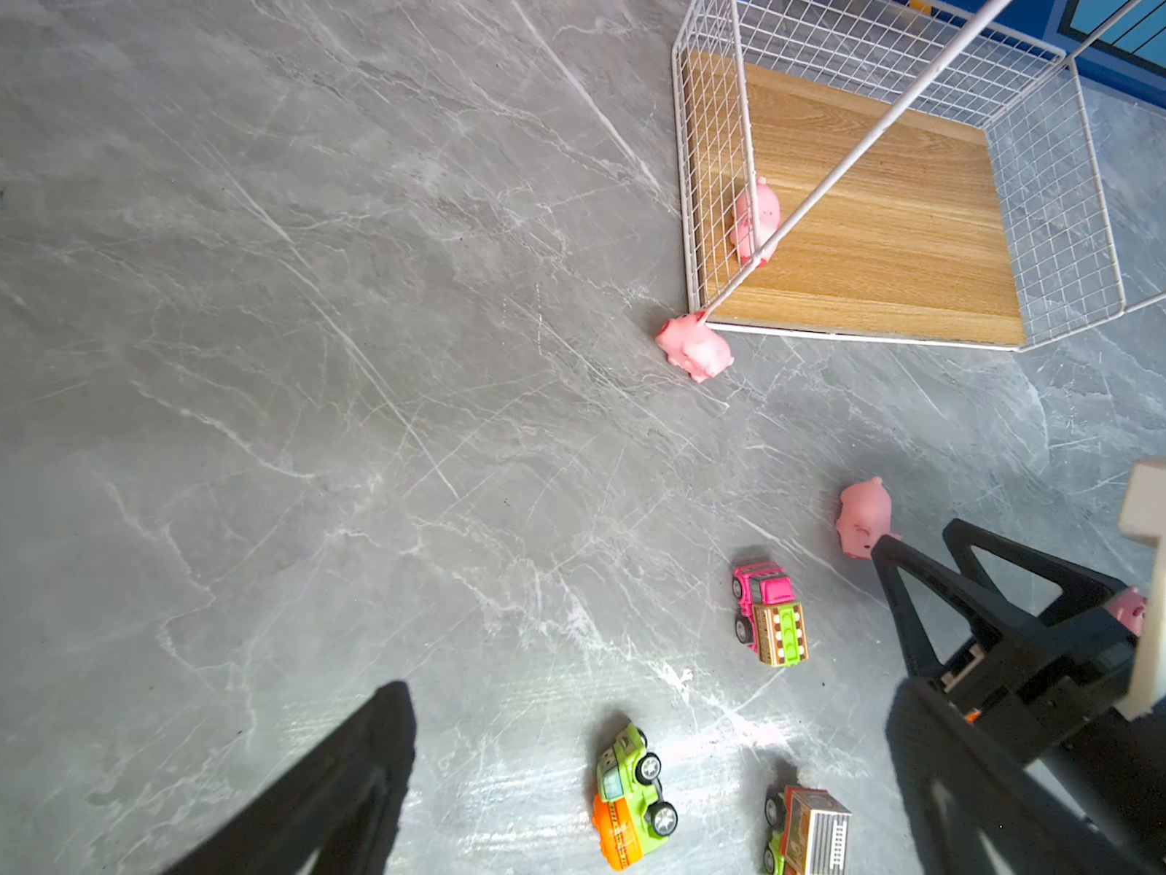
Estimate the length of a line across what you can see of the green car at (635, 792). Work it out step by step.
Actual span ≈ 3.4 cm
Edge pixels: (594, 806), (660, 785)
Span in pixels = sqrt((660 - 594)^2 + (806 - 785)^2) = 69 px
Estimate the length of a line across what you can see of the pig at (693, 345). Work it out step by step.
Actual span ≈ 3.9 cm
Edge pixels: (675, 318), (714, 376)
Span in pixels = sqrt((714 - 675)^2 + (376 - 318)^2) = 70 px
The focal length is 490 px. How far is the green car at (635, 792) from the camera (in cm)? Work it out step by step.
Depth = focal length * actual span / span in pixels = 490 * 3.4 / 69 = 24.1 cm
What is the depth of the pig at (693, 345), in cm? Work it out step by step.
Depth = focal length * actual span / span in pixels = 490 * 3.9 / 70 = 27.3 cm
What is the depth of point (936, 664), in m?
0.235
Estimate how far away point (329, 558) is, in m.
0.235
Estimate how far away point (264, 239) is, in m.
0.250
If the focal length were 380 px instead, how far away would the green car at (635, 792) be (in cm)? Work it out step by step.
Depth = focal length * actual span / span in pixels = 380 * 3.4 / 69 = 18.7 cm
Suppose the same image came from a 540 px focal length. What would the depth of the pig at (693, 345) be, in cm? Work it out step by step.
Depth = focal length * actual span / span in pixels = 540 * 3.9 / 70 = 30.1 cm
